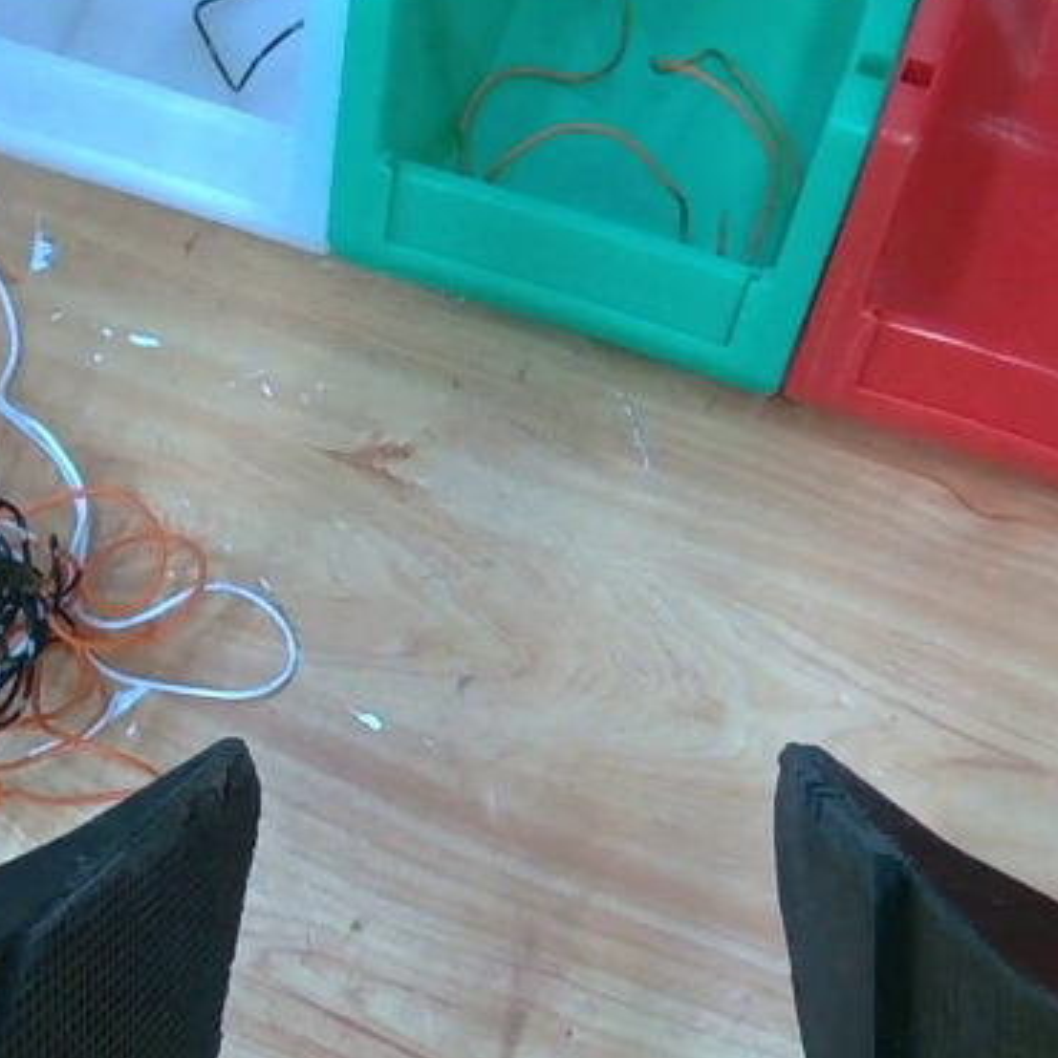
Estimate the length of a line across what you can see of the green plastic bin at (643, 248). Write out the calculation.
Physical size ≈ 11.9 cm
Edges: (353, 4), (858, 167)
Size in the image = sqrt((858 - 353)^2 + (167 - 4)^2) = 531 px
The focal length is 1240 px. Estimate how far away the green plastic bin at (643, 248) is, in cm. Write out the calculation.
Distance = focal length * physical size / size in the image = 1240 * 11.9 / 531 = 27.8 cm
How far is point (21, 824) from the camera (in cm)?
30.7
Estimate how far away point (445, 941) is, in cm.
29.9
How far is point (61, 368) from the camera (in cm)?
33.8
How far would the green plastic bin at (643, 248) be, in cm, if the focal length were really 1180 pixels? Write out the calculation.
Distance = focal length * physical size / size in the image = 1180 * 11.9 / 531 = 26.4 cm
